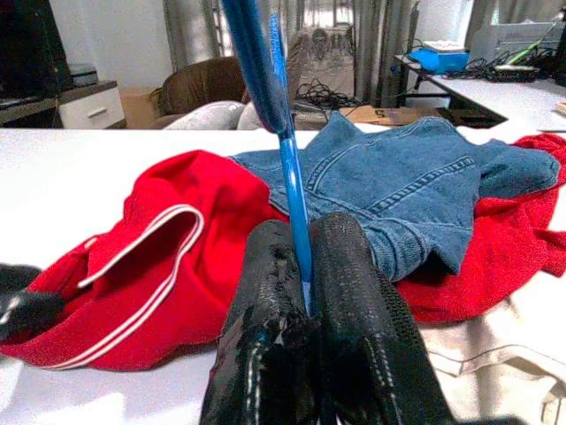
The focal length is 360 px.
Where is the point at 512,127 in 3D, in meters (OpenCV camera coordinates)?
(0.404, -0.147, 0.636)

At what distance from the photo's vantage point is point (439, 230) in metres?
0.22

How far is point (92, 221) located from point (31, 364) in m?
0.22

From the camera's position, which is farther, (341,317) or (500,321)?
(500,321)

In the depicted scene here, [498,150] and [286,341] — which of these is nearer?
[286,341]

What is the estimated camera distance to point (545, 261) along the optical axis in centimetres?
24.6

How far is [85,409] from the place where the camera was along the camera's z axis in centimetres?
21.7

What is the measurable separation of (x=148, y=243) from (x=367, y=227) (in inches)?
5.52

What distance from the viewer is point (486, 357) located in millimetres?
203

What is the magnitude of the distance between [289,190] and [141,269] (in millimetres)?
180

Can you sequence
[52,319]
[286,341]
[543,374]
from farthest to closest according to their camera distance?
[52,319], [543,374], [286,341]

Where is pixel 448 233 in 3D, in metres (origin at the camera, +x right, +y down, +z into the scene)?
(0.102, 0.013, 0.223)

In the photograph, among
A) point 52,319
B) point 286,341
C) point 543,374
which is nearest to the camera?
point 286,341

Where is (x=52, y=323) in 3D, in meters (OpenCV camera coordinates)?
(-0.164, 0.080, 0.260)

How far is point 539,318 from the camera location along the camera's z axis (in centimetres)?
21.3

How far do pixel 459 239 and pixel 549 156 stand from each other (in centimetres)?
19.5

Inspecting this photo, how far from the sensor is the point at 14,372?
241mm

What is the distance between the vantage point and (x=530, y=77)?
1.18 metres

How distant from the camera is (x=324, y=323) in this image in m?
0.06

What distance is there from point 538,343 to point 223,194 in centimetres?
20.5

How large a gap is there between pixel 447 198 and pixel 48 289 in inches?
12.08

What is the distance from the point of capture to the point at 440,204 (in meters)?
0.26

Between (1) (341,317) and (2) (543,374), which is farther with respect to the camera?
(2) (543,374)
